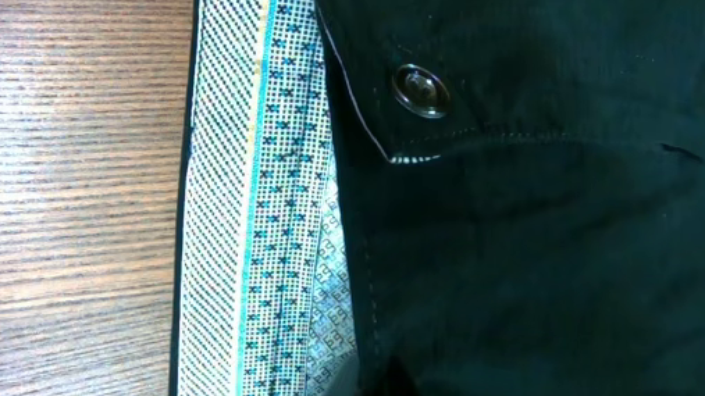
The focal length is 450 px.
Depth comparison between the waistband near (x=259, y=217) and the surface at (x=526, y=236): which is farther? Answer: surface at (x=526, y=236)
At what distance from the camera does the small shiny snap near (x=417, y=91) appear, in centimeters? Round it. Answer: 17
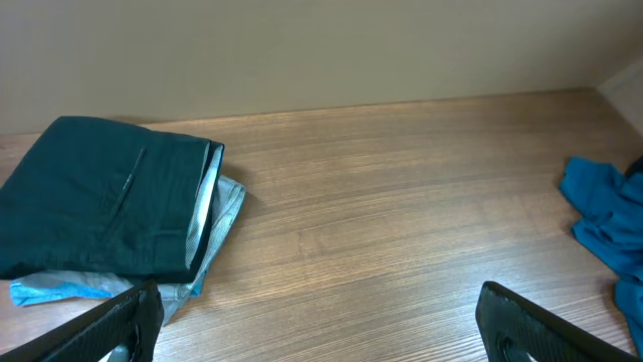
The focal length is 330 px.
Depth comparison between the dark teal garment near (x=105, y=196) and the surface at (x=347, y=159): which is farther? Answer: surface at (x=347, y=159)
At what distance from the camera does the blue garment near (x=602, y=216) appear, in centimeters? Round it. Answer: 66
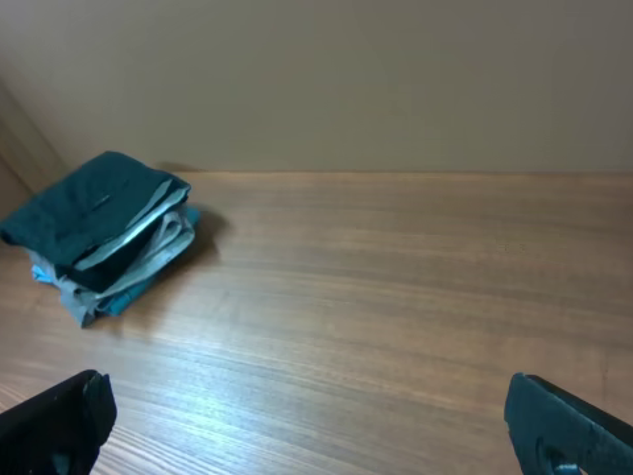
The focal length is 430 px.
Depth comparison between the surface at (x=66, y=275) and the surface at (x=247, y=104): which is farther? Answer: surface at (x=247, y=104)
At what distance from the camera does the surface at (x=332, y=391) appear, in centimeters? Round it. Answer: 49
